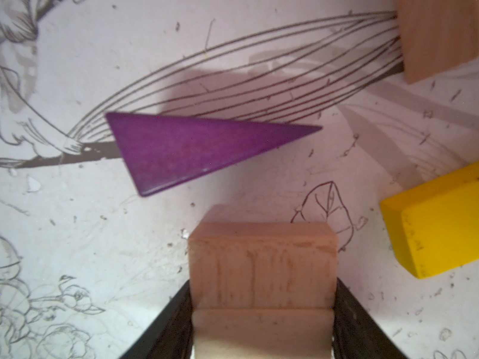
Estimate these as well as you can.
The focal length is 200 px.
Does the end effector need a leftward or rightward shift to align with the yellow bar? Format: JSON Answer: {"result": "right"}
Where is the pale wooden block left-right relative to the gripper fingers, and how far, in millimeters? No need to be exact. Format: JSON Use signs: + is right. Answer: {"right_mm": -1}
